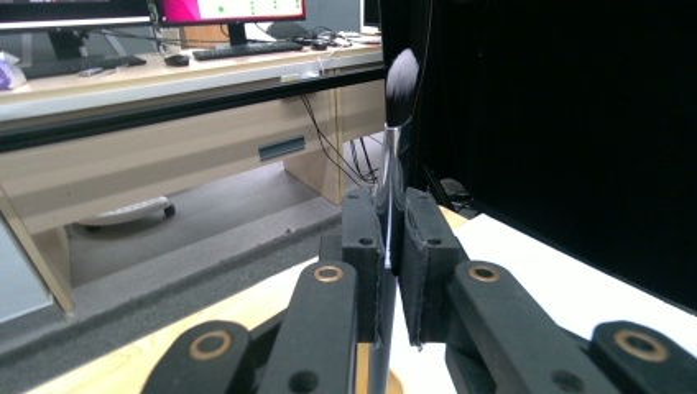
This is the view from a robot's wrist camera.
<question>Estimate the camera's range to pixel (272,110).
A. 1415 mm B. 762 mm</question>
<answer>A.</answer>
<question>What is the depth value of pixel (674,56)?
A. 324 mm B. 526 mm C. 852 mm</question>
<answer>C.</answer>
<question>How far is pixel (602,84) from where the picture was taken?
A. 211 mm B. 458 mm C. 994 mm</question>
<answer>C.</answer>
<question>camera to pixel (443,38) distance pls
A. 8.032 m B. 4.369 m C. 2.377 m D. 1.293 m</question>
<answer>D.</answer>
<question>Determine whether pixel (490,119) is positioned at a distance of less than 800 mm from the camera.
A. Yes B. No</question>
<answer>B.</answer>
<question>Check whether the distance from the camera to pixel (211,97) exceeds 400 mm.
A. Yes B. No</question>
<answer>A.</answer>
